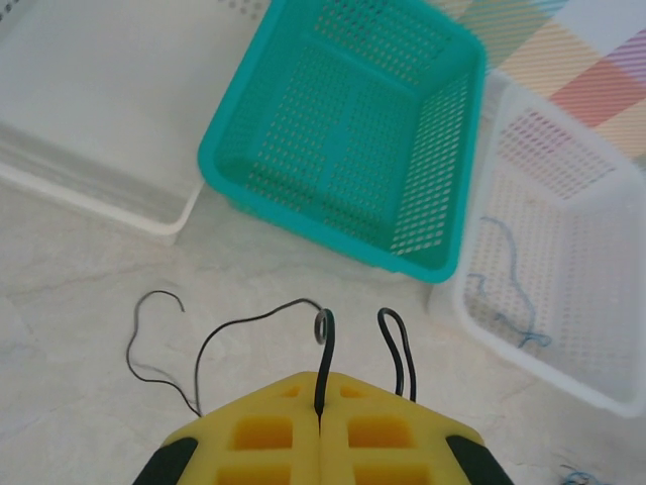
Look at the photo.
Operator: If you measured from the camera, would point 318,120 or the teal basket seen at 333,237 be closer?
Robot: the teal basket seen at 333,237
Operator: Along the optical axis, what's the offset from point 241,429 to point 280,357? I need it in centimetres.
Robot: 33.4 centimetres
Operator: How far do you reckon the teal basket seen at 333,237 is from point 241,429? I need it in centimetres.
Robot: 27.9 centimetres
Operator: What distance separates point 618,422 from the camera? I need it in centimetres.
Robot: 53.8 centimetres
Operator: distance camera point 106,82
I need it in centimetres.
Robot: 41.8 centimetres
Operator: Depth of point 527,318 from the viewer? I need it in centimetres.
Robot: 52.4 centimetres
